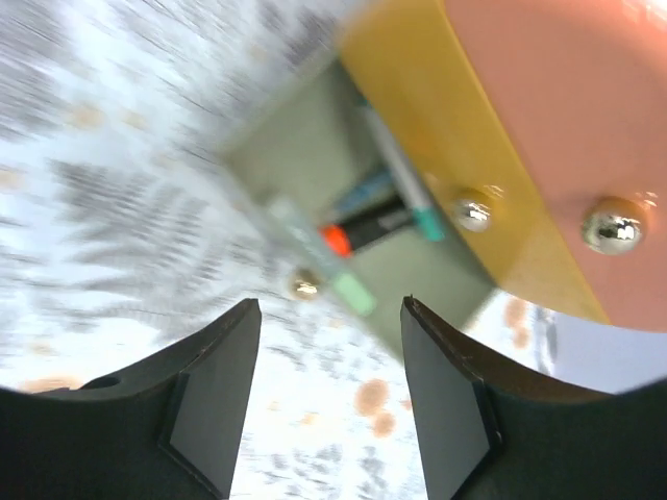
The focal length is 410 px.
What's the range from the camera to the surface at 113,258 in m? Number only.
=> 0.274
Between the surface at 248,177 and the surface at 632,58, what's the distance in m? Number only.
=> 0.191
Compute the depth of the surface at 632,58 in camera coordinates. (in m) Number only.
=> 0.119
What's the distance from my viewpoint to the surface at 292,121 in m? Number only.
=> 0.255
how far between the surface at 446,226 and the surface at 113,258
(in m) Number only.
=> 0.248
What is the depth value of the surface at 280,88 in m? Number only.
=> 0.300
